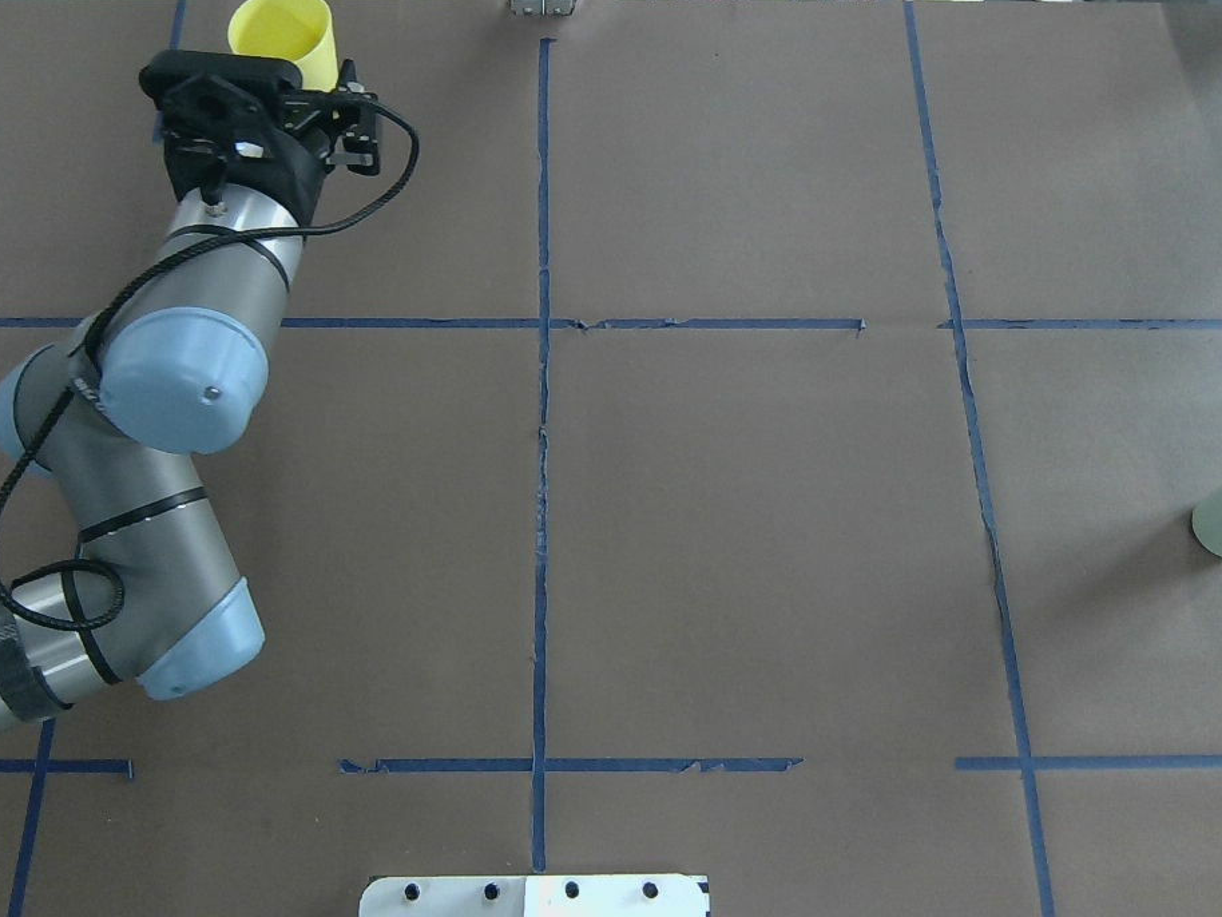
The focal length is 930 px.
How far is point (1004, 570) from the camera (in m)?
0.817
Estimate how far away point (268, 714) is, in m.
0.766
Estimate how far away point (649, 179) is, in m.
0.956
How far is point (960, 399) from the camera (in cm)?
87.0
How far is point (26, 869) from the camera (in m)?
0.725
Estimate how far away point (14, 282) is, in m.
0.906
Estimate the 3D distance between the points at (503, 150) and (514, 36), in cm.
15.0
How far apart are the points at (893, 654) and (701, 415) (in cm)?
26.5
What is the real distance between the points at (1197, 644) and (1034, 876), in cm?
24.5
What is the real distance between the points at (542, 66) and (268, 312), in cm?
60.0
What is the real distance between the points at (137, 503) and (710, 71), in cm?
75.3
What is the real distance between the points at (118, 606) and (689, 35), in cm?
82.5
